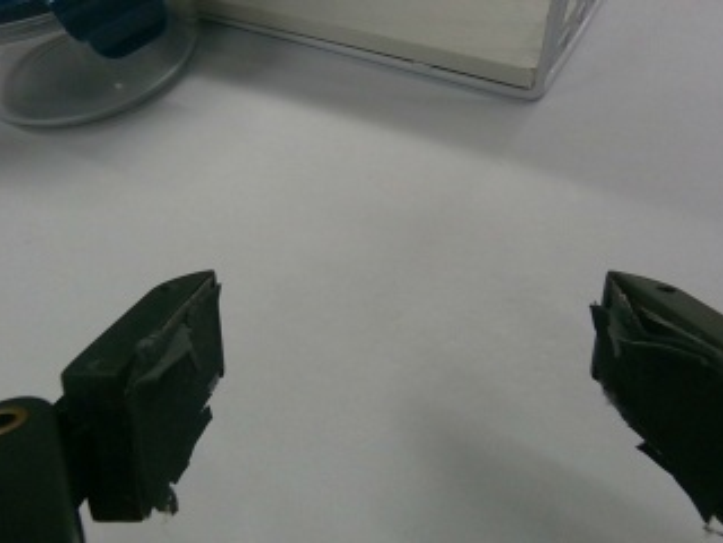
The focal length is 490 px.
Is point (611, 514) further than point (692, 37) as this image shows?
No

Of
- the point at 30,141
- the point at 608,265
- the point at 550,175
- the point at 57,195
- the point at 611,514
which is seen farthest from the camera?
the point at 30,141

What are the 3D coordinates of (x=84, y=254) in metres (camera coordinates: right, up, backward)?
(-0.113, 0.007, -0.201)

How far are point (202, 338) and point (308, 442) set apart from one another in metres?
0.075

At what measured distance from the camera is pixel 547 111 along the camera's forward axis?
0.728ft

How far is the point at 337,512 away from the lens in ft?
0.449

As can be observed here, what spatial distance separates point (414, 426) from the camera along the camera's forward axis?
148 mm

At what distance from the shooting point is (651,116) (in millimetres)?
214

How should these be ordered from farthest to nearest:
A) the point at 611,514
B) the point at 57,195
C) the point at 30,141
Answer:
the point at 30,141
the point at 57,195
the point at 611,514

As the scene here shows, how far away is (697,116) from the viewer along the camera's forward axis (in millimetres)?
211

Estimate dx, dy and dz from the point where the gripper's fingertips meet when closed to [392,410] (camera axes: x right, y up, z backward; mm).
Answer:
(0, -37, -39)

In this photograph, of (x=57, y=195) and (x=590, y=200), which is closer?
(x=590, y=200)

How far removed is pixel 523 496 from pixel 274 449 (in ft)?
0.239

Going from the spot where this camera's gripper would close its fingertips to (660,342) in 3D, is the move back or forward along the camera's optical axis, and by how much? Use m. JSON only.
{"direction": "back", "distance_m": 0.038}

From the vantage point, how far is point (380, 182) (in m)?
0.208

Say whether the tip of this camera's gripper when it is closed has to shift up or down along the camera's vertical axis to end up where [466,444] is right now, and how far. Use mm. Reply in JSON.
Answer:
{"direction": "down", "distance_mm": 44}

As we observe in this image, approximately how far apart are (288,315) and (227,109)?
0.128 m

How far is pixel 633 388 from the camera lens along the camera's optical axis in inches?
3.18

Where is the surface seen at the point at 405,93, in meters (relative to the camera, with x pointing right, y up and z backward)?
(0.022, 0.087, -0.240)

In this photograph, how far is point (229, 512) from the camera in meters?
0.139

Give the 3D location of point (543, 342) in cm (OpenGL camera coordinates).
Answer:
(5.9, -2.3, -16.0)

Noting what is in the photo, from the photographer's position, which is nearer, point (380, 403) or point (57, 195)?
point (380, 403)

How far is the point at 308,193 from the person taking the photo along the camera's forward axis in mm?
208

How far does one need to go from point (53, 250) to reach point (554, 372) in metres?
0.200

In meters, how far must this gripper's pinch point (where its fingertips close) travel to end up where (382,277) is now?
0.068

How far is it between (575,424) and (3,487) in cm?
13.9

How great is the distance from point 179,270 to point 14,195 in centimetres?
10.2
